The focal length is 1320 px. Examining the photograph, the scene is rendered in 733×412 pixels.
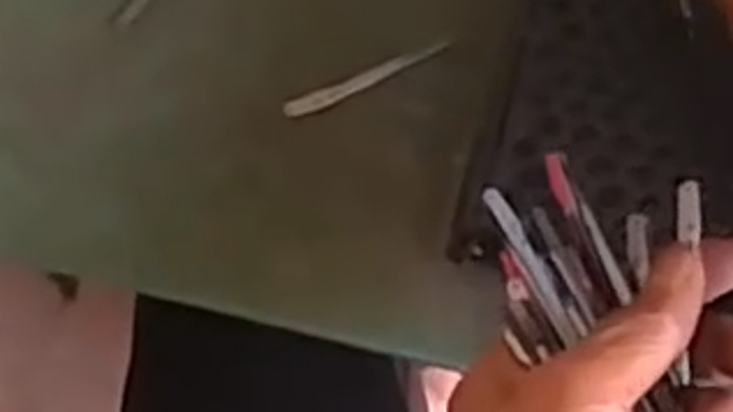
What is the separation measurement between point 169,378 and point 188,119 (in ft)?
0.437

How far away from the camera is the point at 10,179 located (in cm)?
48.4

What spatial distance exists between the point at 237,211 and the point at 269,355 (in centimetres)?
10.3

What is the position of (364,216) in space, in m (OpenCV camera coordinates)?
(-0.001, 0.004, 0.486)

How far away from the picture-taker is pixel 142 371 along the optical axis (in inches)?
22.70

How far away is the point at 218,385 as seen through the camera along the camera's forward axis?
57.1 cm

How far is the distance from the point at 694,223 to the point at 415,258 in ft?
0.422

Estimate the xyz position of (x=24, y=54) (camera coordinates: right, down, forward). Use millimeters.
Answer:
(-131, -58, 498)

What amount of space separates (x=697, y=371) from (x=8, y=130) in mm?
265

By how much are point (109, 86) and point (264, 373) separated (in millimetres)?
148

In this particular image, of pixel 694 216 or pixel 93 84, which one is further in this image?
pixel 93 84

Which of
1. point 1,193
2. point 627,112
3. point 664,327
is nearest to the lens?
point 664,327

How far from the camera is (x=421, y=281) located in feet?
1.564

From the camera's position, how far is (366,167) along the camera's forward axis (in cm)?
49.0

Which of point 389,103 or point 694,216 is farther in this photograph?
point 389,103

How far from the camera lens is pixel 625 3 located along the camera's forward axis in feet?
1.410

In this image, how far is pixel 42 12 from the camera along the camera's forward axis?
50.4 centimetres

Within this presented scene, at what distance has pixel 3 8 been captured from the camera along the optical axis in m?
0.505

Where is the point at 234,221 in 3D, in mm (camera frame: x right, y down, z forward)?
(-49, 5, 486)

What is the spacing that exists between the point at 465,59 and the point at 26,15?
0.170 metres

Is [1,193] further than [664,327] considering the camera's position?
Yes

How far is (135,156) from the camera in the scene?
19.28 inches

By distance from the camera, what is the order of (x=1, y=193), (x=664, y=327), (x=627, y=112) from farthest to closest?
(x=1, y=193) → (x=627, y=112) → (x=664, y=327)
